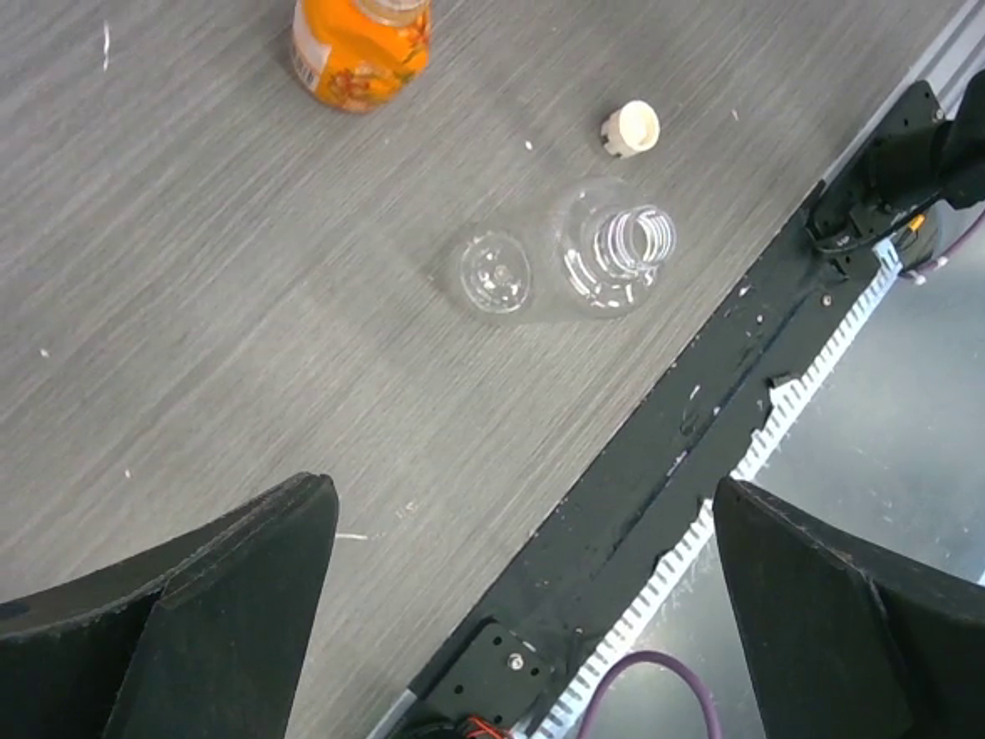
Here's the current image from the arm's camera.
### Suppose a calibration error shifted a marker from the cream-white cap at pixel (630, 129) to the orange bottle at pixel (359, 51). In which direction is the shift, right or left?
left

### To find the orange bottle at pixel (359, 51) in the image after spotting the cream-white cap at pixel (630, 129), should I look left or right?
left

